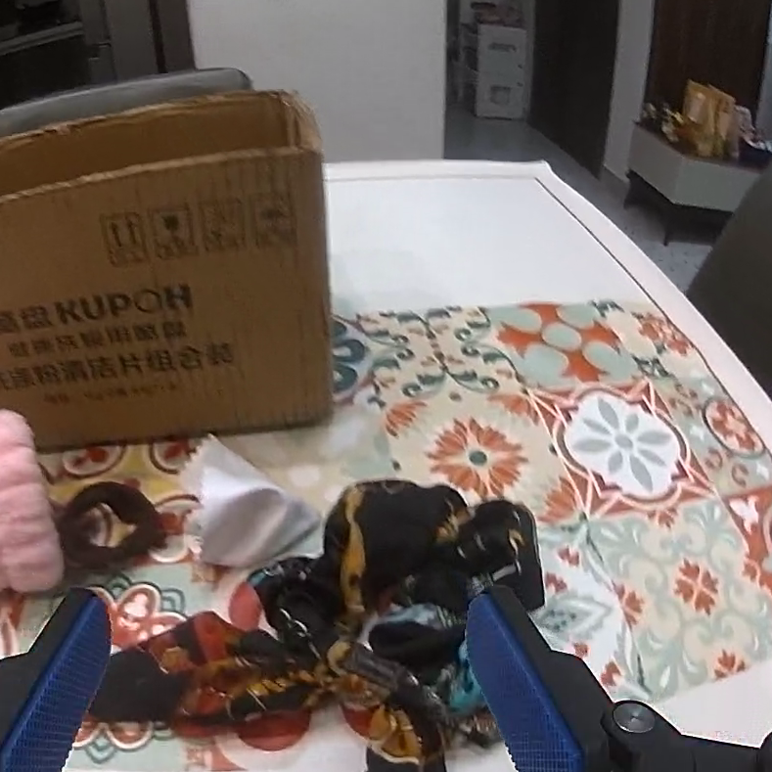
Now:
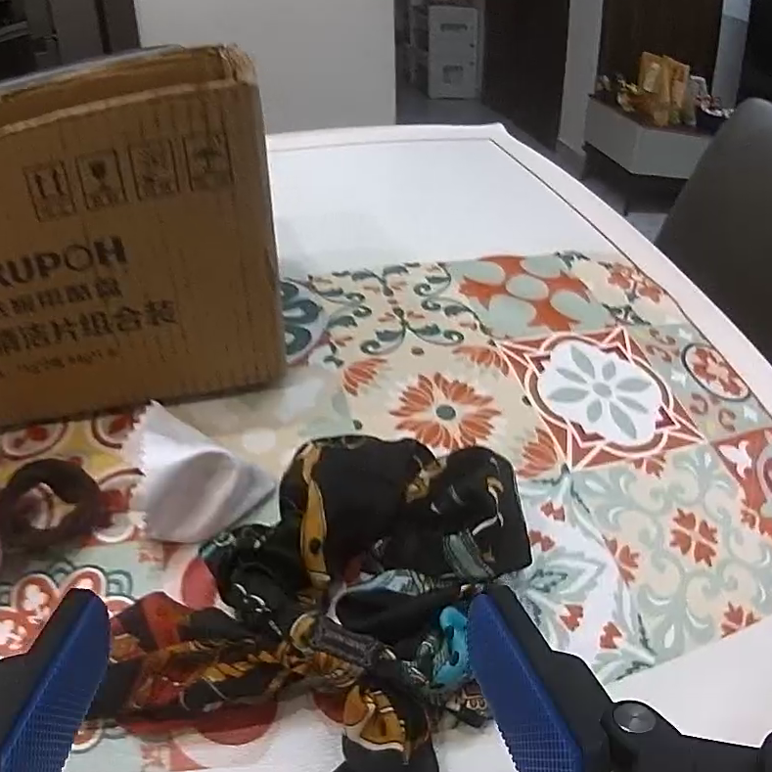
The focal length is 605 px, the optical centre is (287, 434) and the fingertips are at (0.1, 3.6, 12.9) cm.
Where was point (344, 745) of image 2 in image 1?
[368, 756]
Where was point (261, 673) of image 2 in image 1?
[300, 689]
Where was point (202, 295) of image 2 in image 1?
[260, 340]
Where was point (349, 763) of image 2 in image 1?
out of view
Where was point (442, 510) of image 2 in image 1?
[468, 554]
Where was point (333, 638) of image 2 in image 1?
[365, 663]
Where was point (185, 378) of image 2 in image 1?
[239, 413]
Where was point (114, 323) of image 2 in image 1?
[178, 360]
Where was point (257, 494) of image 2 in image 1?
[303, 526]
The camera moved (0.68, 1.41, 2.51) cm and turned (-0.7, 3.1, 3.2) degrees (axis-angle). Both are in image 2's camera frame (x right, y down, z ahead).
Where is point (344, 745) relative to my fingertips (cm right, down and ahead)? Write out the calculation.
Match in image 1: (368, 756)
Lens distortion: too large to triangulate
Estimated depth ≈ 17.1 cm
Right of the camera ≈ 1.8 cm
Down from the camera ≈ 9.7 cm
From the fingertips = (right, down, depth) − fingertips = (1.8, 9.7, 17.1) − (0.1, 3.6, 12.9) = (1.7, 6.1, 4.2) cm
Would closing now pinch that exact spot? no
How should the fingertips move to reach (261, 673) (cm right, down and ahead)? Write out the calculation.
Match in image 1: (300, 689)
Lens distortion: too large to triangulate
Estimated depth ≈ 18.3 cm
Right of the camera ≈ -0.8 cm
Down from the camera ≈ 7.7 cm
From the fingertips = (right, down, depth) − fingertips = (-0.8, 7.7, 18.3) − (0.1, 3.6, 12.9) = (-0.9, 4.1, 5.4) cm
Would closing now pinch that exact spot? no
